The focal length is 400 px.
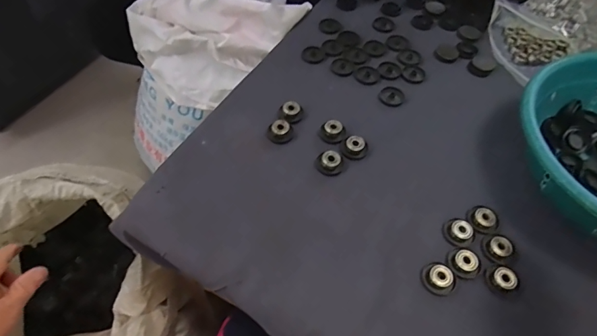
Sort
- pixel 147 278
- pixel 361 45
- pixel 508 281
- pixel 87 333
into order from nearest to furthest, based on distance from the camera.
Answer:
1. pixel 508 281
2. pixel 147 278
3. pixel 361 45
4. pixel 87 333

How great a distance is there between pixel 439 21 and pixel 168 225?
1.772 feet

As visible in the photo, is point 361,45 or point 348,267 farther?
point 361,45

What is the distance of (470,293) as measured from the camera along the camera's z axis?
39.0 centimetres

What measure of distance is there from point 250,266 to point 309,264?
5.7cm

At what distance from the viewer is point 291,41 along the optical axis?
62.2cm

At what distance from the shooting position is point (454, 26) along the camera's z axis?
65.6cm

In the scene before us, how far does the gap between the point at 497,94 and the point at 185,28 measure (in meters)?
0.491

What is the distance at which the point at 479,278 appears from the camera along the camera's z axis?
1.308ft

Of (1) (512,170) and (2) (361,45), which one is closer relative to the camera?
(1) (512,170)

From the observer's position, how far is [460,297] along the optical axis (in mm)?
386

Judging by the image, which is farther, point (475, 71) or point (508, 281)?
point (475, 71)

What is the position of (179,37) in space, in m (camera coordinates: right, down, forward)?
(-0.191, -0.209, 0.641)

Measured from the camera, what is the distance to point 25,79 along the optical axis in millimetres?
965

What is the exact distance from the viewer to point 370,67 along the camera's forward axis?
0.579 meters

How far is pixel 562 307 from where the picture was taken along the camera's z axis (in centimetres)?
37.3

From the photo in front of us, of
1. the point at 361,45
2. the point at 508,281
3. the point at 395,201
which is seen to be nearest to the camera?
the point at 508,281

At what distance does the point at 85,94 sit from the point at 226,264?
1.087 meters

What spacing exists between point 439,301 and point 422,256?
0.147ft

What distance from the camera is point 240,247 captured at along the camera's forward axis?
1.288ft

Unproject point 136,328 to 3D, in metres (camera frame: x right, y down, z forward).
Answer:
(-0.232, 0.229, 0.573)

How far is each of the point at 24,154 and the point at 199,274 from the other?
0.993 m

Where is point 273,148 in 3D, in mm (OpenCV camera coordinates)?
(-30, -23, 483)
